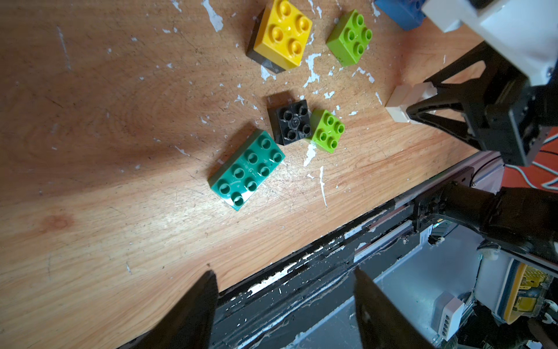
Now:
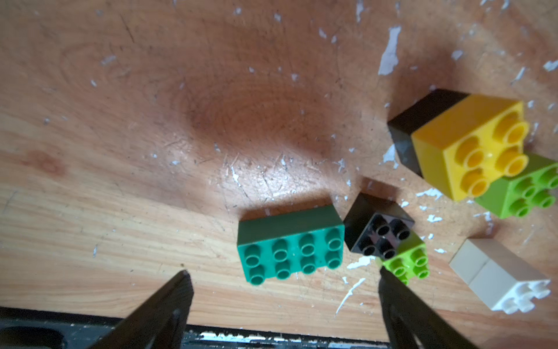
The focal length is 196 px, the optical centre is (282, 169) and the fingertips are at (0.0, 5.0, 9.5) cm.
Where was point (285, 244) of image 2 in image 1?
[238, 166]
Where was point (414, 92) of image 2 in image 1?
[246, 27]
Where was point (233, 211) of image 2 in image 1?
[198, 176]
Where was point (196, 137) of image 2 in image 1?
[139, 141]
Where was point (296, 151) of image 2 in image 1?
[206, 109]
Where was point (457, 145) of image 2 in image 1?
[266, 34]
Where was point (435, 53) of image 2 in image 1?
out of view
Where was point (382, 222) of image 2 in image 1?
[284, 112]
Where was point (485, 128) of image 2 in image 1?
[272, 16]
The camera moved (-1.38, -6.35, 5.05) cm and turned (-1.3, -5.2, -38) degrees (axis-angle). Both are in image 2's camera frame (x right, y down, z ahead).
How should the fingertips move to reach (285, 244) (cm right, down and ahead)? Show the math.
Same point in image 1: (238, 166)
Lens distortion: small
With the camera's turn undone = (238, 166) rotated by (1.3, 5.2, 38) degrees = (267, 141)
Parallax in y = 141 − 244 = -103 px
Pixels from centre = 141 − 169 = -28 px
Depth = (focal length × move down − pixels from centre × move ahead) / parallax = (196 × (-6.35) − (-28) × 5.05) / (-103) = (-1244.6 − (-141.4)) / (-103) = -1103.2 / (-103) = 10.7 cm
Right of the camera ≈ 0.2 cm
Down from the camera ≈ 3.9 cm
From the fingertips = (right, down, depth) − fingertips = (0.2, 3.9, 10.7) − (0.0, 5.0, 9.5) = (0.2, -1.1, 1.2) cm
Between the fingers? no
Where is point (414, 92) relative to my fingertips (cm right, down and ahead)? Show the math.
Same point in image 1: (246, 27)
Lens distortion: small, but non-square pixels can throw off triangulation
Depth by eye ≈ 10.7 cm
Right of the camera ≈ 7.3 cm
Down from the camera ≈ -3.9 cm
From the fingertips = (right, down, depth) − fingertips = (7.3, -3.9, 10.7) − (0.0, 5.0, 9.5) = (7.3, -8.9, 1.2) cm
Between the fingers? no
